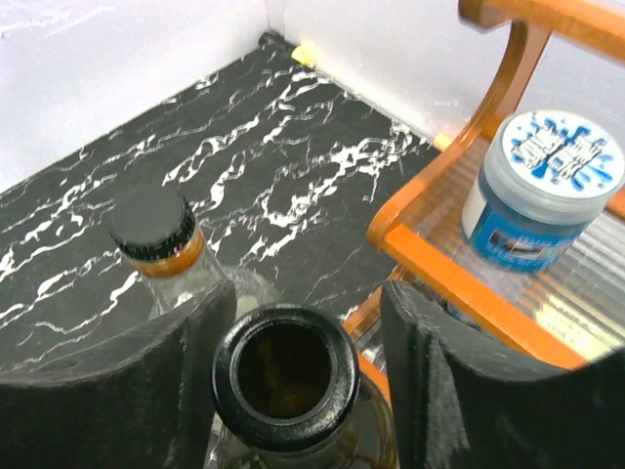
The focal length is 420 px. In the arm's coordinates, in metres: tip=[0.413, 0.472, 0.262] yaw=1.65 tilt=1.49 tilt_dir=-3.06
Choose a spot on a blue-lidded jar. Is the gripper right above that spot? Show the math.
Blue-lidded jar: pixel (546, 186)
Where the gripper would land: (324, 430)
Gap right in the picture: about 0.108 m
Gap up in the picture: about 0.061 m
Picture right, in the arm's axes = (cos(yaw), sin(yaw)) = (cos(1.65), sin(1.65)) = (-0.079, 0.997)
Picture up, in the arm's axes = (-sin(yaw), cos(yaw)) = (-0.997, -0.079)
Move = gap right * picture right + gap up * picture up = 0.108 * (-0.079, 0.997) + 0.061 * (-0.997, -0.079) = (-0.069, 0.103) m
Goal = tip + move = (0.413, 0.472) + (-0.069, 0.103) = (0.344, 0.575) m
Length of the move = sqrt((-0.069)^2 + 0.103^2) = 0.124 m
Lined up (within 0.02 m)? 0.124 >= 0.02, so no
